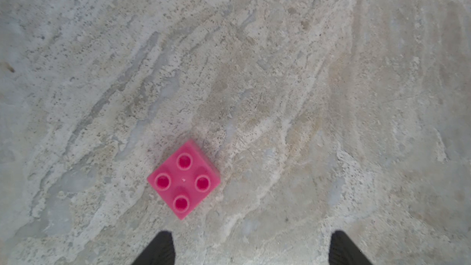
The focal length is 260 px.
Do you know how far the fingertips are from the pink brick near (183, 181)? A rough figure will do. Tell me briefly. Roughly 7 centimetres.
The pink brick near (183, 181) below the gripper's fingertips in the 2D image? No.
